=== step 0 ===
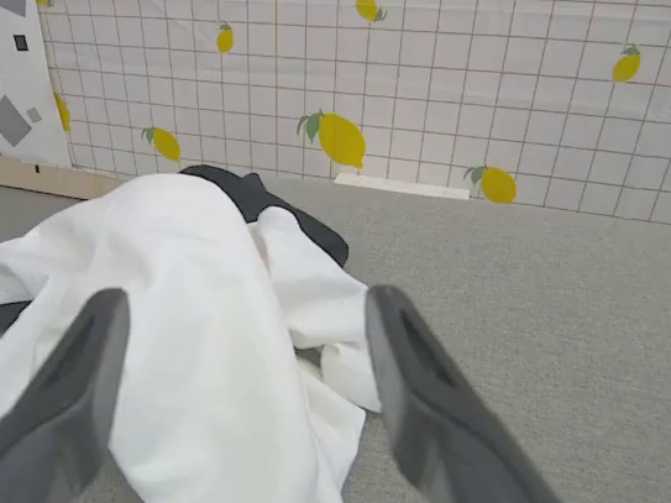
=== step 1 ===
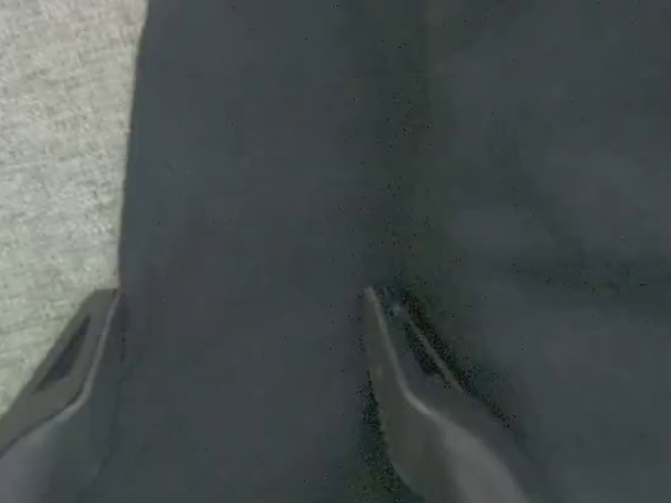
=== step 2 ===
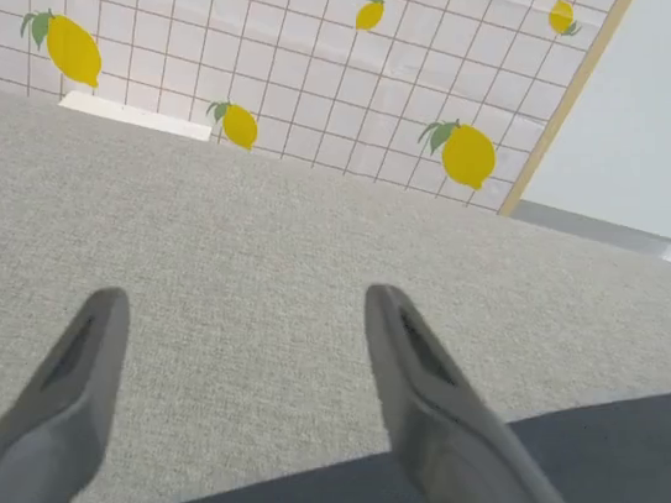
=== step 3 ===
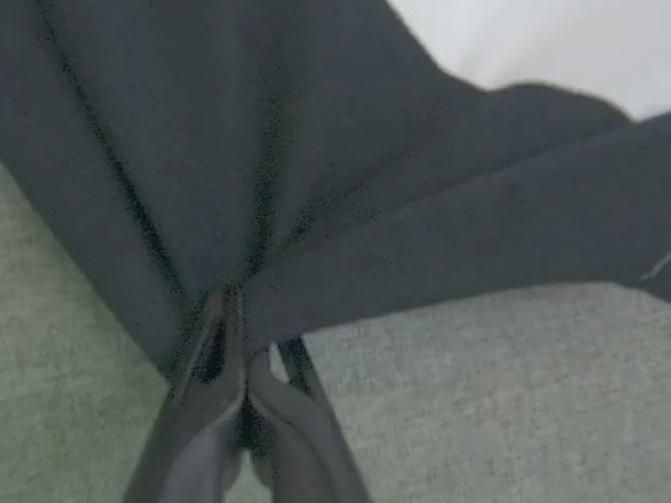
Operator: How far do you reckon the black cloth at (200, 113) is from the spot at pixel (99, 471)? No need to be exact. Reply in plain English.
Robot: The distance is about 68 millimetres.
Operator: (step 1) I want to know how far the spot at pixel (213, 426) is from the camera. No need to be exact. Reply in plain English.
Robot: Somewhere near 96 millimetres.
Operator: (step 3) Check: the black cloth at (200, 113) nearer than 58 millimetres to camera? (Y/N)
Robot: N
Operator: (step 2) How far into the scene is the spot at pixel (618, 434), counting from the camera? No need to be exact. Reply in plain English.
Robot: The camera is 253 millimetres from the spot at pixel (618, 434).
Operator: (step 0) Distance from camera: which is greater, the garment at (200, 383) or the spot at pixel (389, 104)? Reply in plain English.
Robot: That's the spot at pixel (389, 104).
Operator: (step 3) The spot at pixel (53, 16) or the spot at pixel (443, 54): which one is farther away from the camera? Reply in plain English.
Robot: Farther: the spot at pixel (443, 54)
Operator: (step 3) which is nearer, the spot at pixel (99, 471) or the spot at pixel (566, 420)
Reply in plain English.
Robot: I'd say the spot at pixel (99, 471).
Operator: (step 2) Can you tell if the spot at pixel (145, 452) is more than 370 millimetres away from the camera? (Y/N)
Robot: N
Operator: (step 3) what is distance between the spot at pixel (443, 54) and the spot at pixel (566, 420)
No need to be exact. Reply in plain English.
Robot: Around 86 millimetres.
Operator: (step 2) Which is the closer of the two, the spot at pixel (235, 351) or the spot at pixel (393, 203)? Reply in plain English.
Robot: Going with the spot at pixel (235, 351).
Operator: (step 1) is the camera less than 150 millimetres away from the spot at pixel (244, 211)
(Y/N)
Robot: Y
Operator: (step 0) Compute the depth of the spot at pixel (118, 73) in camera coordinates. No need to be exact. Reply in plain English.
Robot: Looks like 1063 millimetres.
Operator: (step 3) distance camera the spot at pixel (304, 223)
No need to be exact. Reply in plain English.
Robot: Its depth is about 121 millimetres.
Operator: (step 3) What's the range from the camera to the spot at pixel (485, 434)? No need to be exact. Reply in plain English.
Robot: Its depth is about 137 millimetres.
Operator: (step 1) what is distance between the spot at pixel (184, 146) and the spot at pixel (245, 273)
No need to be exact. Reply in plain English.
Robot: Roughly 25 millimetres in a straight line.
